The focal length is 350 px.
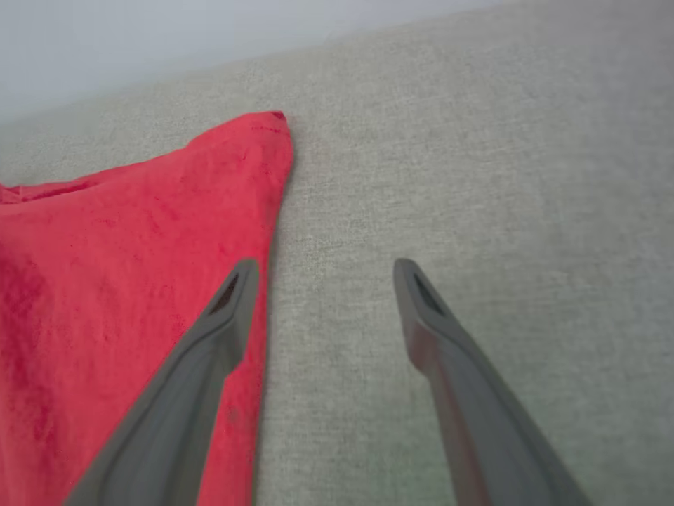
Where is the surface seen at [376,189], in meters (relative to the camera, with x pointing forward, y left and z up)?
(0.169, -0.019, 0.031)

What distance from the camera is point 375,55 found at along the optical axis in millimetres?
225

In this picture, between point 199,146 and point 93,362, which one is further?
point 199,146

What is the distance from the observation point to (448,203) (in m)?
0.16

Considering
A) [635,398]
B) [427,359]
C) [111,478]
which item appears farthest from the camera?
[635,398]

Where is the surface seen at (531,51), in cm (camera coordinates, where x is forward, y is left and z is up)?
(19.8, -11.3, 11.7)

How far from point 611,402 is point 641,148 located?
115 millimetres

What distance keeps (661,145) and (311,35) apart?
1.154ft

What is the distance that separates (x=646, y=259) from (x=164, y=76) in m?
0.50

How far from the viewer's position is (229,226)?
0.551 ft

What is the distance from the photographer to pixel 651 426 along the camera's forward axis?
0.11m

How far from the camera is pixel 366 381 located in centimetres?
13.2

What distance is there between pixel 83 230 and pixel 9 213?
2.69 inches

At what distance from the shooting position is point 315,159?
0.19m

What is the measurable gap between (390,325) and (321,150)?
0.340 feet

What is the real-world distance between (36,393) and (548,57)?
319 millimetres

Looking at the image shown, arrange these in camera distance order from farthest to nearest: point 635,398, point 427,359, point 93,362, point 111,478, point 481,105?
point 481,105, point 93,362, point 635,398, point 427,359, point 111,478

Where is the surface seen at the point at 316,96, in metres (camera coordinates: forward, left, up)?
(0.213, 0.013, 0.098)

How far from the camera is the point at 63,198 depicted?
0.20 metres

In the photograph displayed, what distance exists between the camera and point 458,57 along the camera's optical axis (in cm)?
20.7

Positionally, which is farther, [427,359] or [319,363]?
[319,363]

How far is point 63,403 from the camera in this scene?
148 millimetres

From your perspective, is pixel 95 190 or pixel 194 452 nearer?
pixel 194 452
